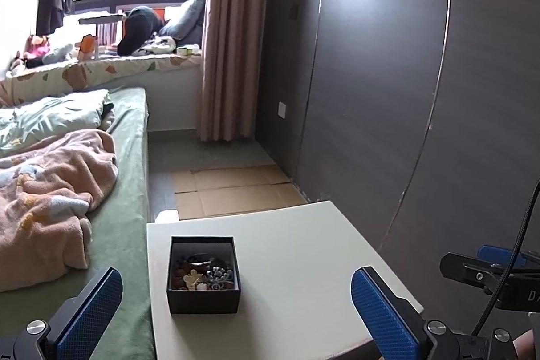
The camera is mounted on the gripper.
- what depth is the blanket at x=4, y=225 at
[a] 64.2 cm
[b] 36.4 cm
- b
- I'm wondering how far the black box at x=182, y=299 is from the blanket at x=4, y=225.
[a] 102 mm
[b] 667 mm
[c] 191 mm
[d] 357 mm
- d
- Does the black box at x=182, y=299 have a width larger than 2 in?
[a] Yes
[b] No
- a
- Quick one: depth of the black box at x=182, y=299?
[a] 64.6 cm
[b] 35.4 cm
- b
